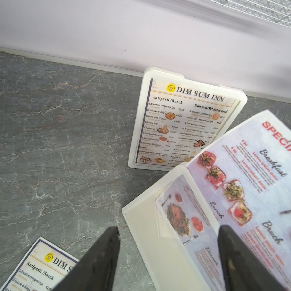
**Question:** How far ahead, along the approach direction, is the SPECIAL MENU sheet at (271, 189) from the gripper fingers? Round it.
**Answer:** 0.06 m

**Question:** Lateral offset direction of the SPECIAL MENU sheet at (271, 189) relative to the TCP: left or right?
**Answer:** right

